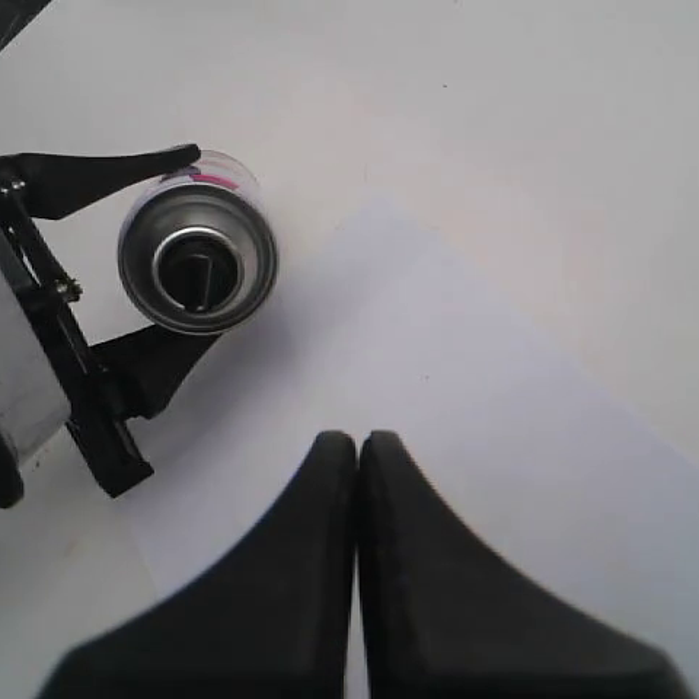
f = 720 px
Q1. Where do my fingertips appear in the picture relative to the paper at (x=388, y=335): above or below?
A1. below

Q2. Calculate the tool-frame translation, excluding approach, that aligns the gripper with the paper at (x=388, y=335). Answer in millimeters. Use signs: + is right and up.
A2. [23, -65]

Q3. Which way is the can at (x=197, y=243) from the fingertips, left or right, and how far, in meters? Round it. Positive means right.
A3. -0.05

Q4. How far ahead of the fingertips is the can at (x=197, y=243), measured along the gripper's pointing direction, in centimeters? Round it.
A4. 15

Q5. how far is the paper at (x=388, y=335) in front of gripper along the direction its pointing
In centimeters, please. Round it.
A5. 25

